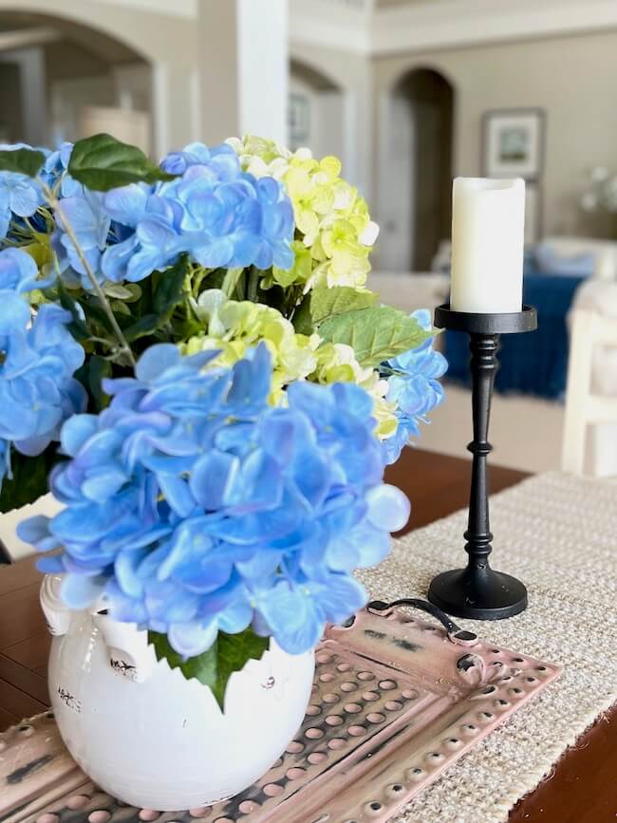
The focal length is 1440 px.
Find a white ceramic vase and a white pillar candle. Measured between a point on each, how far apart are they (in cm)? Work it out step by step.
White ceramic vase: at (166, 712), depth ≈ 92.9 cm
White pillar candle: at (487, 245), depth ≈ 122.9 cm
Gap in the image plane ≈ 41.6 cm
Depth gap = 122.9 - 92.9 = 30.0 cm
Total distance = sqrt(gap in the image plane^2 + depth gap^2) = sqrt(41.6^2 + 30.0^2) = 51.3 cm
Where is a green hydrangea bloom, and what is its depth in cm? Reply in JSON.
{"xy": [284, 351], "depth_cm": 88.4}
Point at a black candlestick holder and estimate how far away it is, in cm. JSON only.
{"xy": [479, 575], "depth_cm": 130.3}
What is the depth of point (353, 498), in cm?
83.5
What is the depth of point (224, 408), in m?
0.821
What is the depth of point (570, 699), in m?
1.120
